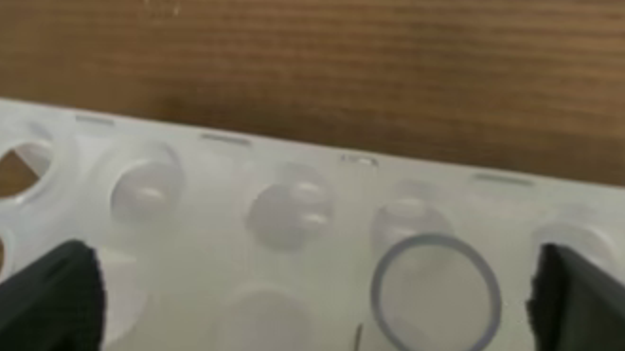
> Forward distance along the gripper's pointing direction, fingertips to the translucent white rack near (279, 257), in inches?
0.8 inches
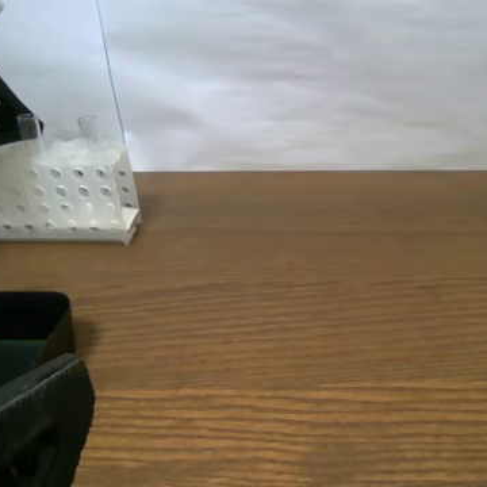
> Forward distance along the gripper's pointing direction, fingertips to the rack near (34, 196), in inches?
11.7 inches
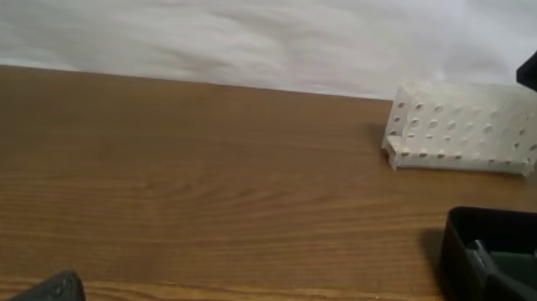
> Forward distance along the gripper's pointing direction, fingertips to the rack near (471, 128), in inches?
14.0 inches
